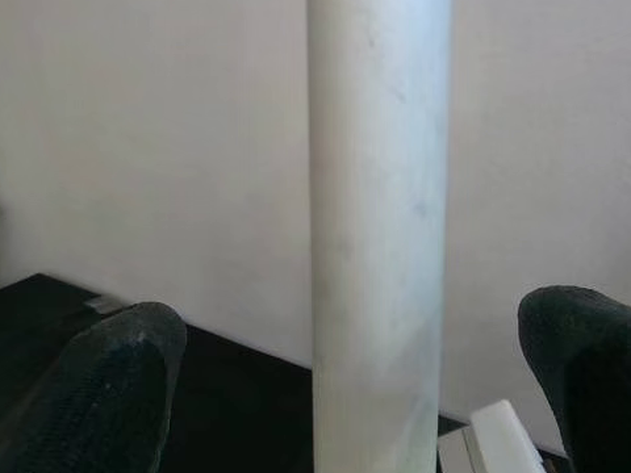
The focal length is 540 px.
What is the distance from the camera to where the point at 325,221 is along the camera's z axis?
9.4 cm

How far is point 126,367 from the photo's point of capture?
0.07 metres

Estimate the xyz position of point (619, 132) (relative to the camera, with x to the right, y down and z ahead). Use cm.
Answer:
(20.9, -7.2, 36.7)

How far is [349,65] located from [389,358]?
50 millimetres

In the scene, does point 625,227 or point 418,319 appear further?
point 625,227

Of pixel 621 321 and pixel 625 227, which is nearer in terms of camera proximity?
pixel 621 321

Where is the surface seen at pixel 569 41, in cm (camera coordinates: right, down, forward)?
(17.5, -13.4, 36.9)

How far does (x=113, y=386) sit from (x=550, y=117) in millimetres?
388

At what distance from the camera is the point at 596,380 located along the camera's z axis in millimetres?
77

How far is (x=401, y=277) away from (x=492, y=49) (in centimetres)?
35.7

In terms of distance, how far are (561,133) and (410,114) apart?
344 millimetres

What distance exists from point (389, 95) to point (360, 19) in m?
0.01

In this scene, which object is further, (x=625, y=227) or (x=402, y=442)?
(x=625, y=227)

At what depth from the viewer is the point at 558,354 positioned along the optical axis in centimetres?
8.7

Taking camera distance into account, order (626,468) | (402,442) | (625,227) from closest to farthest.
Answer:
(626,468) < (402,442) < (625,227)

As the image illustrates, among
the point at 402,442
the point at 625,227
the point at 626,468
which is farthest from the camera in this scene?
the point at 625,227

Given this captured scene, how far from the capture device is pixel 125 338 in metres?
0.08

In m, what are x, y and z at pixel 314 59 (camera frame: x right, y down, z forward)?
(0.000, -0.030, 0.090)

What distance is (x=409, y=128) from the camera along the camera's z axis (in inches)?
3.46

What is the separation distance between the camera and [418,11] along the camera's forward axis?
0.09 meters

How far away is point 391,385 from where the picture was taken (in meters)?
0.09

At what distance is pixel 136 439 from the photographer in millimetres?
75
